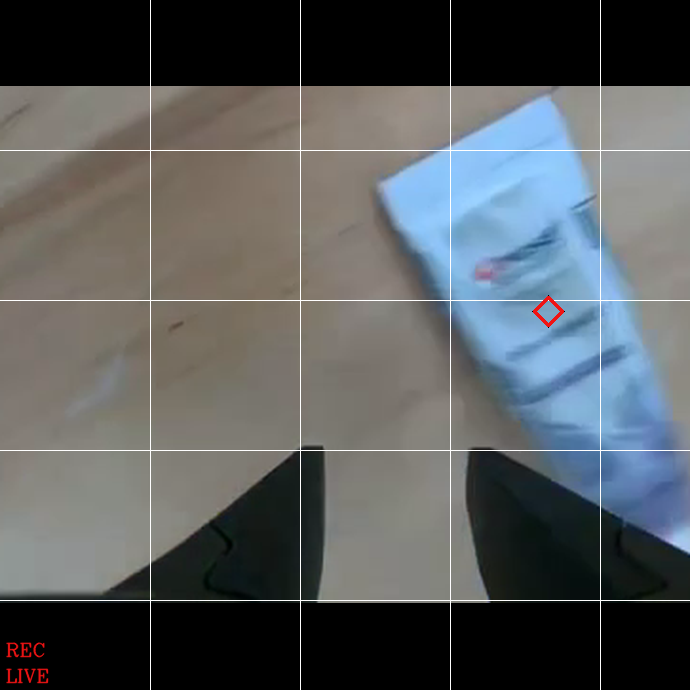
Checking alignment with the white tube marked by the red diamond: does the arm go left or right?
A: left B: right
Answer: B
